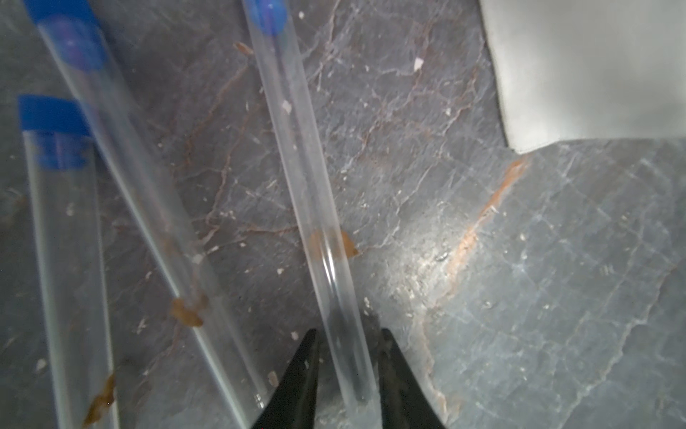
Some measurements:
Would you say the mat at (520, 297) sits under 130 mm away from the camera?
Yes.
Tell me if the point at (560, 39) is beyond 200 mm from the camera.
No.
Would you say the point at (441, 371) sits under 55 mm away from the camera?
No.
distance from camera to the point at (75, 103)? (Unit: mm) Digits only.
83
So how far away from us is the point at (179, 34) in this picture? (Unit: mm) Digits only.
85
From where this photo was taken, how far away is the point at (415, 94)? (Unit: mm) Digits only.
92
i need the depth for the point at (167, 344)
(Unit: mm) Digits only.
92
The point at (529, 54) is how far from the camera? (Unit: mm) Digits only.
92
